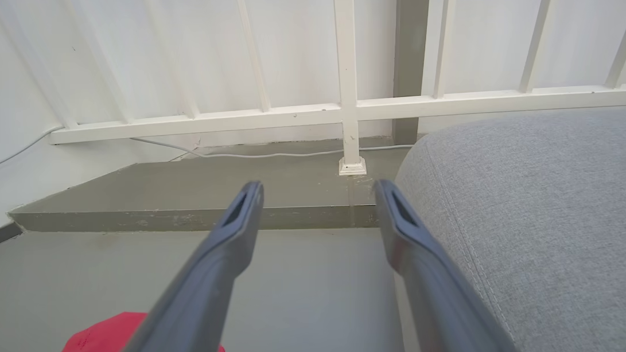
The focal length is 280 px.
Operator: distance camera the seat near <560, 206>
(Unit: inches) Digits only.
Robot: 8.9
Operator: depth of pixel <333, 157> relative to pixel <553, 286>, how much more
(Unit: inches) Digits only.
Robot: 25.7
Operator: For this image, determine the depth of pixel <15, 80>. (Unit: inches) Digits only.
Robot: 26.3
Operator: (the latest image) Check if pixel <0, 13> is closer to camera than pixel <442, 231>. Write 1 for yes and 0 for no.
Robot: 0
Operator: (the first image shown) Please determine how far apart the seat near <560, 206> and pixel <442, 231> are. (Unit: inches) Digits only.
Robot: 3.7
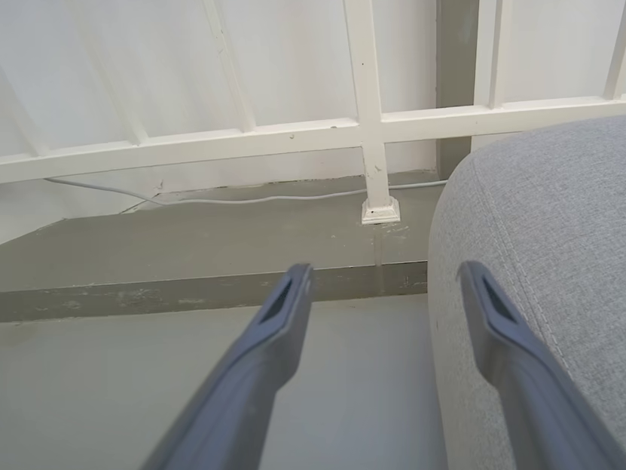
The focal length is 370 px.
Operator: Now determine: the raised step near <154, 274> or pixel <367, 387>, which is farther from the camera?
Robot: raised step near <154, 274>
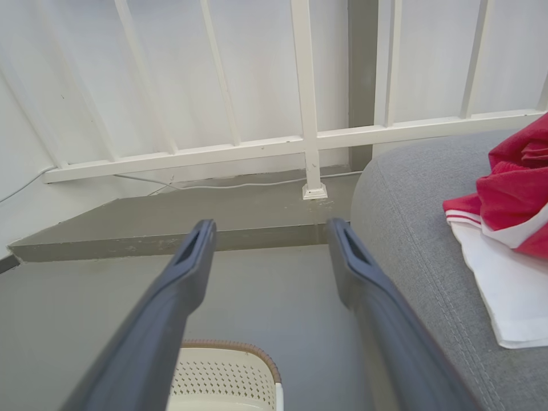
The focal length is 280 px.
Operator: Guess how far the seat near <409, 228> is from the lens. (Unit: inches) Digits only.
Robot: 12.9
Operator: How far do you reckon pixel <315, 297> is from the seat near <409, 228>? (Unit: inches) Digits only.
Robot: 14.6
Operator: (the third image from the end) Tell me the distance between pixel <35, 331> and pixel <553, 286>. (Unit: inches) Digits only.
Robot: 34.2
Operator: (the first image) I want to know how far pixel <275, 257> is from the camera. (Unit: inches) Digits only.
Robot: 25.6
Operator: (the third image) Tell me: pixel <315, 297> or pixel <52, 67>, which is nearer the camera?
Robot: pixel <315, 297>
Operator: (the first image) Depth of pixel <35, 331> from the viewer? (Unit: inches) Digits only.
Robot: 21.9
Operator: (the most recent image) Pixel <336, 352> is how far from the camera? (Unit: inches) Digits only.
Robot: 21.0
